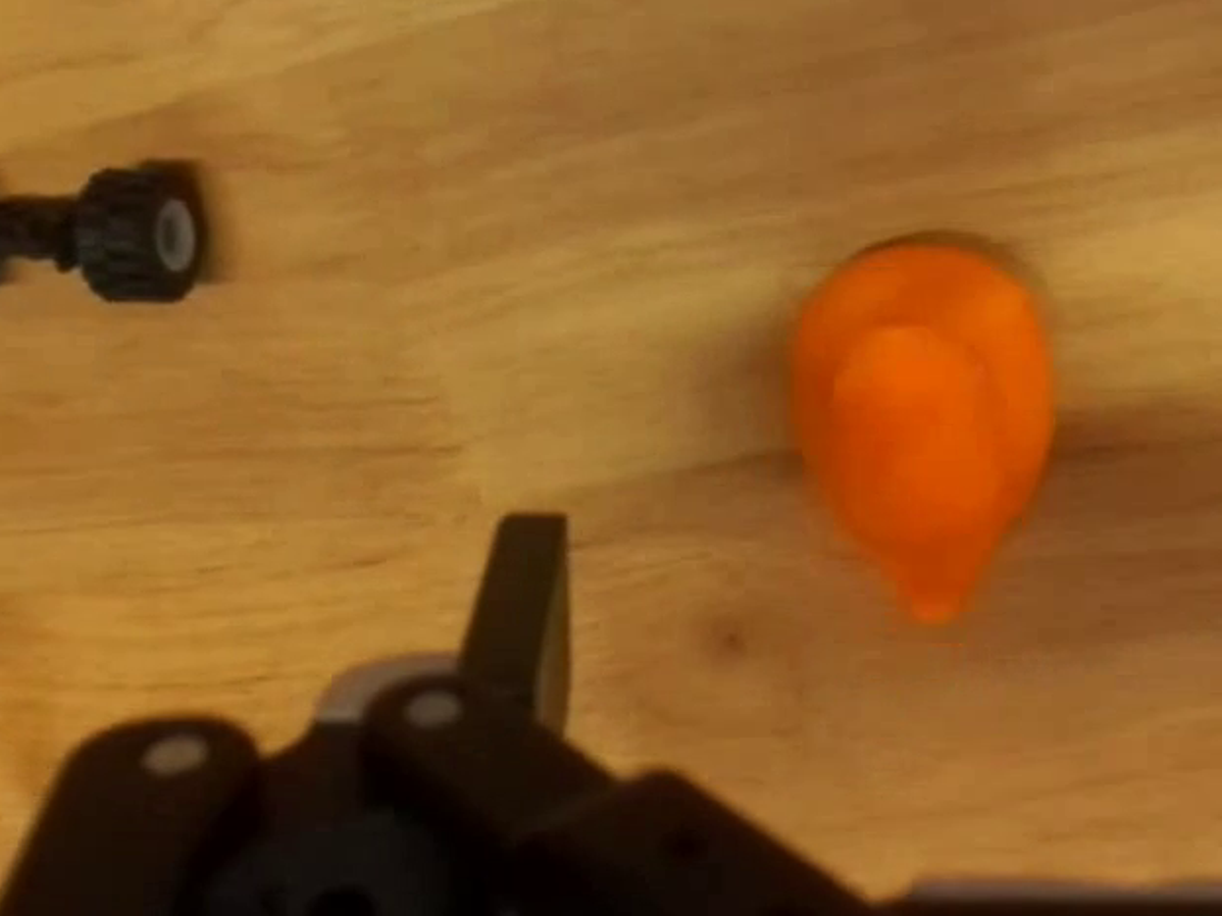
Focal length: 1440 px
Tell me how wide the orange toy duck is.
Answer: 3.8 cm.
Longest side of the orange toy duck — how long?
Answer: 5.8 cm.
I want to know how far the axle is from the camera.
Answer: 22.1 cm.
